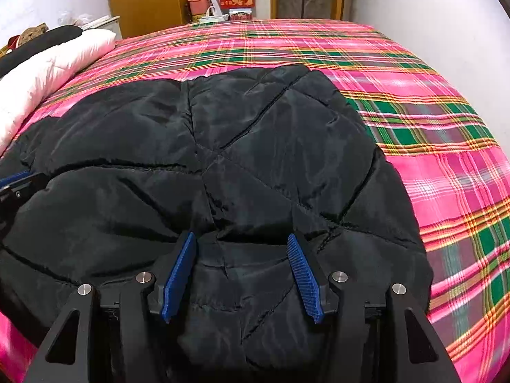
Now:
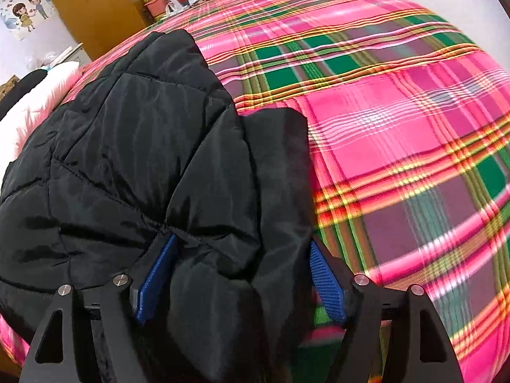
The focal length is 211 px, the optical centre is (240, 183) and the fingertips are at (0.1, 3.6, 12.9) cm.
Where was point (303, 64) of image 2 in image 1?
[378, 127]
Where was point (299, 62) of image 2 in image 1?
[374, 124]
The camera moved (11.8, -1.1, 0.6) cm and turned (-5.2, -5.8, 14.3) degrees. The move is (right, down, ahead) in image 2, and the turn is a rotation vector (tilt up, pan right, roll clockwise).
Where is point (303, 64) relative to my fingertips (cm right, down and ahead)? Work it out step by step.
Same point in image 1: (378, 127)
Lens distortion: too large to triangulate
Depth by eye: about 21.5 cm
Right of the camera: about 7.5 cm
Down from the camera: about -14.2 cm
From the fingertips = (right, down, depth) - fingertips = (7.5, -14.2, 21.5) - (0.1, 3.6, 12.9) = (7.4, -17.8, 8.6) cm
Between the fingers? no
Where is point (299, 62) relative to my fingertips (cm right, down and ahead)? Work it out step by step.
Same point in image 1: (374, 124)
Lens distortion: too large to triangulate
Depth by eye: about 21.9 cm
Right of the camera: about 7.2 cm
Down from the camera: about -14.7 cm
From the fingertips = (right, down, depth) - fingertips = (7.2, -14.7, 21.9) - (0.1, 3.6, 12.9) = (7.1, -18.3, 9.0) cm
Between the fingers? no
